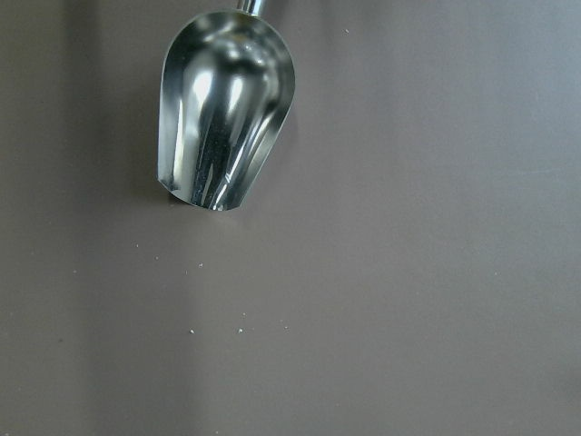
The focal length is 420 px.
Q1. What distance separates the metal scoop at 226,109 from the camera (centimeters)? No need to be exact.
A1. approx. 32 centimeters

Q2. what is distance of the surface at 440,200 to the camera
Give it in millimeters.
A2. approx. 355 millimeters

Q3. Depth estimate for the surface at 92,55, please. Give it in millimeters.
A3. approx. 337 millimeters

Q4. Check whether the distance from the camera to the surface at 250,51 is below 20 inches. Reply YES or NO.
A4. YES

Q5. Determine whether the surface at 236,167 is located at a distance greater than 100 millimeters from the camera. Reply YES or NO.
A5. YES

